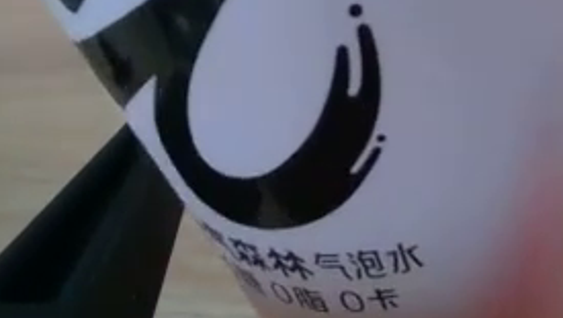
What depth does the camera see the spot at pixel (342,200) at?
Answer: 0.07 meters
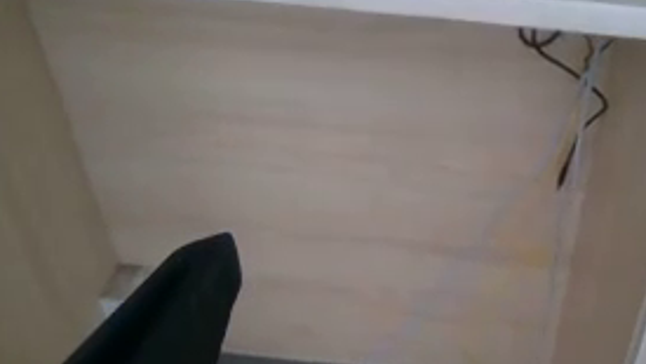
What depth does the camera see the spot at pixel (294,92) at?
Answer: 1.08 meters
